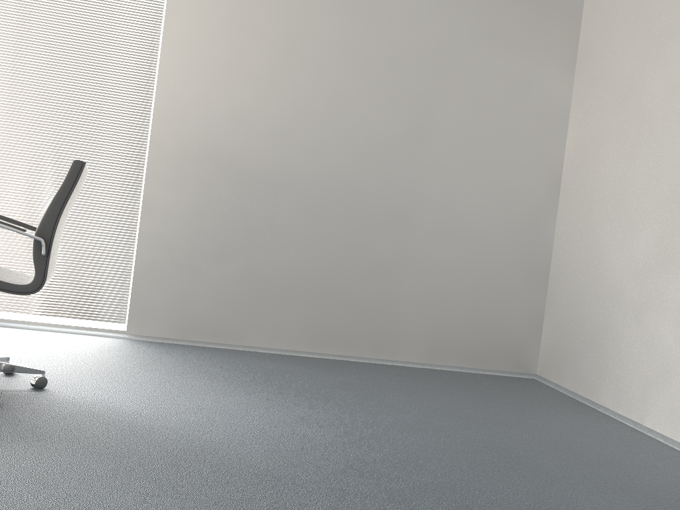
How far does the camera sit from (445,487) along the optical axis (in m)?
2.12

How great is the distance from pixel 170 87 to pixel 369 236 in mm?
1766

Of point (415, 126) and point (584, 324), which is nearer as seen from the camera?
point (584, 324)

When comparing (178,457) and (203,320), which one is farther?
(203,320)

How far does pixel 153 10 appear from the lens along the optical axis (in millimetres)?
4193

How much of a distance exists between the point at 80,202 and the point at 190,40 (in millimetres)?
1387

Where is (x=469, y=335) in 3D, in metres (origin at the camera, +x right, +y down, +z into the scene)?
(0.99, 0.61, 4.51)

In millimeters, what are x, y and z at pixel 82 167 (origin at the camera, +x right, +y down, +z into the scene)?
(-1102, -373, 2515)

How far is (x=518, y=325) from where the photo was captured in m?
4.56

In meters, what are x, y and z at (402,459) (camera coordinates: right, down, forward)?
(0.25, 0.82, 2.35)

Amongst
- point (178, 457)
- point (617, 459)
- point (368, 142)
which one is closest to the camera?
point (178, 457)

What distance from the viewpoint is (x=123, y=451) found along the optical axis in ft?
6.81

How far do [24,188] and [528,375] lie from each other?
12.9 ft

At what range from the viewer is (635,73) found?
12.5 feet

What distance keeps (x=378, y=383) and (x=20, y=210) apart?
2.74m

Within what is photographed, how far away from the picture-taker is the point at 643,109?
12.1 ft

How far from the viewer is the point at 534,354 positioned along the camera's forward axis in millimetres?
4589

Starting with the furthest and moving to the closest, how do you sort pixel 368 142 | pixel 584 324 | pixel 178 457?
1. pixel 368 142
2. pixel 584 324
3. pixel 178 457

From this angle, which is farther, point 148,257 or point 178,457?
point 148,257

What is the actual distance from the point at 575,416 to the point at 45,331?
3.48 metres

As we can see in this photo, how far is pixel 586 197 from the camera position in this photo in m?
4.21

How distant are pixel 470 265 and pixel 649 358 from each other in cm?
147

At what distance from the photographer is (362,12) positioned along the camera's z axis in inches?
171
